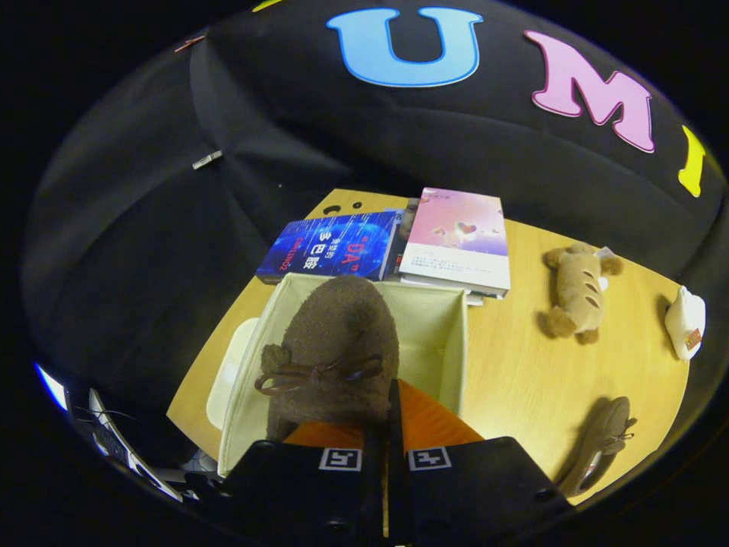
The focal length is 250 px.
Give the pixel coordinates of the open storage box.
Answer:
[451,333]

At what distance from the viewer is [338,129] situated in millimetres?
596

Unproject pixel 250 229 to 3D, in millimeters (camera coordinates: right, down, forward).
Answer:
(-449, -198, 892)

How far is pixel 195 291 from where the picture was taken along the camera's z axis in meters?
0.735

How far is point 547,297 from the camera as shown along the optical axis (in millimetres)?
375

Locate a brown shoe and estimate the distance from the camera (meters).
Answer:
(337,342), 0.130 meters

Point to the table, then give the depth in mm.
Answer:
(523, 380), 289 mm

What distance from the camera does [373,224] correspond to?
460 mm

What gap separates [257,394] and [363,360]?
16.0 cm

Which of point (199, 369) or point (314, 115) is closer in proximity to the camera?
point (199, 369)

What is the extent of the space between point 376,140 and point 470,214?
371 millimetres

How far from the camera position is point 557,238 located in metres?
0.468

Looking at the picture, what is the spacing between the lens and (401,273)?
349 millimetres

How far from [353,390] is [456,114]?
1.997ft

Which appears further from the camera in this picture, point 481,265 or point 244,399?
point 481,265

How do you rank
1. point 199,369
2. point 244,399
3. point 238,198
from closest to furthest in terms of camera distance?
point 244,399 < point 199,369 < point 238,198

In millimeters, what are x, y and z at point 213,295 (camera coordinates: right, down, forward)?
(-560, 87, 800)

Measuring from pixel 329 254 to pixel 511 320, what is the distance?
0.341 meters

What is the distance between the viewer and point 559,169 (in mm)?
396

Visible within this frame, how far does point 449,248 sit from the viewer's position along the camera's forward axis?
36.0 centimetres
